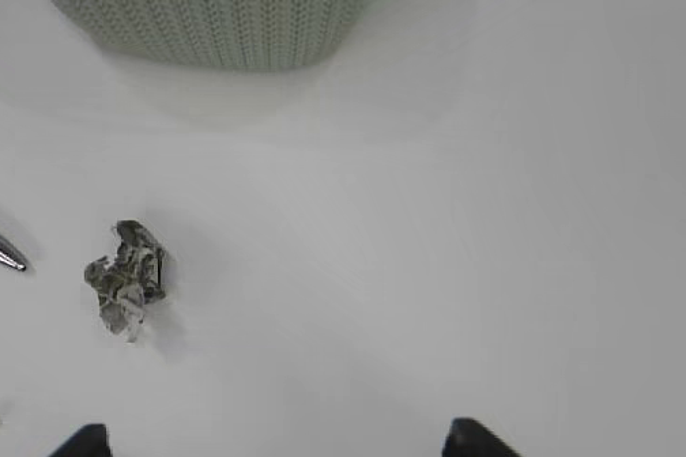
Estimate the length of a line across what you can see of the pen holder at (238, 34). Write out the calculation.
Actual size ≈ 10.6 cm
Edge pixels: (91, 35), (345, 35)
Size in pixels = 345 − 91 = 254 px
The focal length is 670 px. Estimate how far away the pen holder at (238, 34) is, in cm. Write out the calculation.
Distance = focal length × actual size ÷ size in pixels = 670 × 10.6 ÷ 254 = 28.0 cm
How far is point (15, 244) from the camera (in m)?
0.289
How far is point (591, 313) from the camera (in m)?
0.276
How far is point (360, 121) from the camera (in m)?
0.296
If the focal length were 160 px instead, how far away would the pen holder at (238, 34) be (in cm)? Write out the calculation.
Distance = focal length × actual size ÷ size in pixels = 160 × 10.6 ÷ 254 = 6.7 cm
